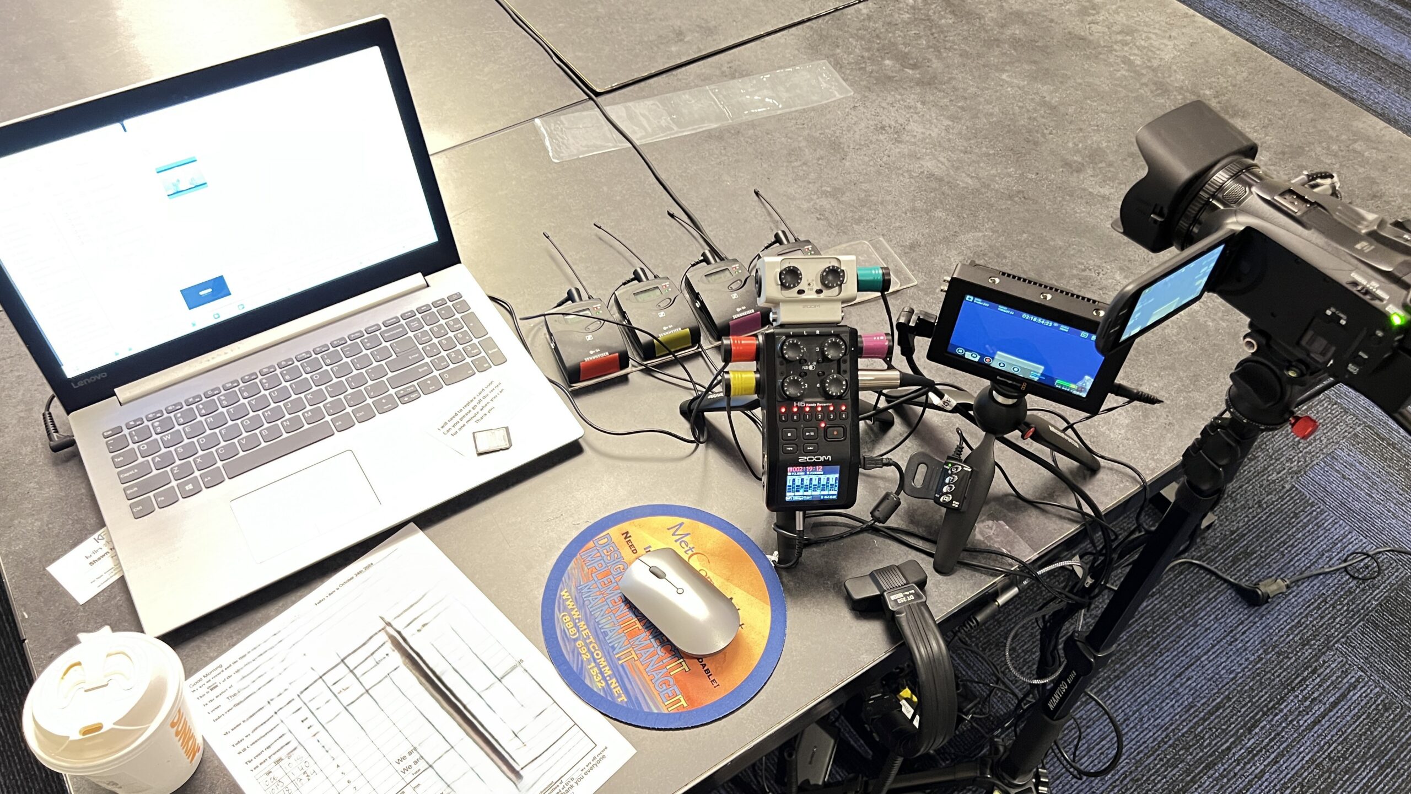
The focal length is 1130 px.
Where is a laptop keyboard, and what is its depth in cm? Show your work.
Pixel: (298, 403)
Endpoints: (117, 476), (484, 327)
Apparent size = √((484 − 117)² + (476 − 327)²) = 396 px
True size ≈ 31.8 cm
Distance from the camera = focal length × true size ÷ apparent size = 1130 × 31.8 ÷ 396 = 90.7 cm
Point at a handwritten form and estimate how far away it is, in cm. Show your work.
Pixel: (387, 708)
Endpoints: (197, 674), (633, 750)
Apparent size = √((633 − 197)² + (750 − 674)²) = 443 px
True size ≈ 30.9 cm
Distance from the camera = focal length × true size ÷ apparent size = 1130 × 30.9 ÷ 443 = 78.8 cm
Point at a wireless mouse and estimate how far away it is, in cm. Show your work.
Pixel: (680, 602)
Endpoints: (633, 561), (728, 643)
Apparent size = √((728 − 633)² + (643 − 561)²) = 125 px
True size ≈ 9.0 cm
Distance from the camera = focal length × true size ÷ apparent size = 1130 × 9.0 ÷ 125 = 81.4 cm
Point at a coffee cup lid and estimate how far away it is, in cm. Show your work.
Pixel: (101, 698)
Endpoints: (30, 746), (170, 649)
Apparent size = √((170 − 30)² + (746 − 649)²) = 170 px
True size ≈ 10.5 cm
Distance from the camera = focal length × true size ÷ apparent size = 1130 × 10.5 ÷ 170 = 69.8 cm
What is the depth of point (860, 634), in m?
0.821
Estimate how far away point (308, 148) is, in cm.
86.4
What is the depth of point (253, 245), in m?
0.880
